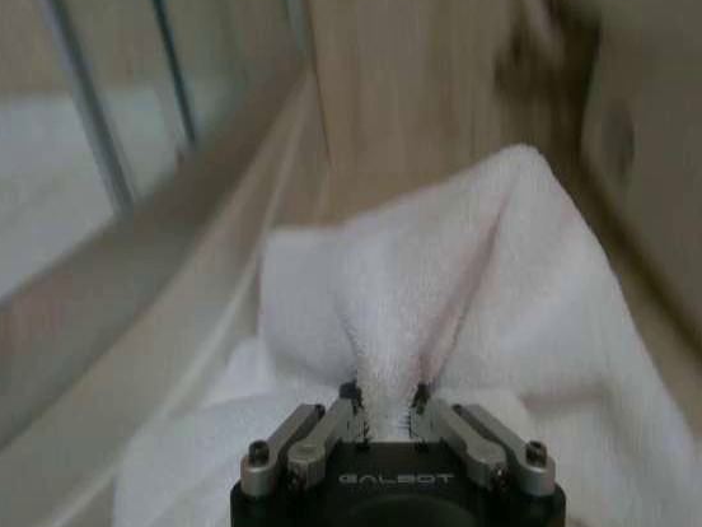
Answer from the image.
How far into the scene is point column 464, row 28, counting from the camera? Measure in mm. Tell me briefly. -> Around 536 mm.
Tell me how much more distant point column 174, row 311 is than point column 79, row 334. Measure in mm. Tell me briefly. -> Estimated 45 mm.
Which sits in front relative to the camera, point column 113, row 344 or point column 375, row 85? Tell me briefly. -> Should be point column 113, row 344.
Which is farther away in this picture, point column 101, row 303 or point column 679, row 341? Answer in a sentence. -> Point column 679, row 341 is further away.
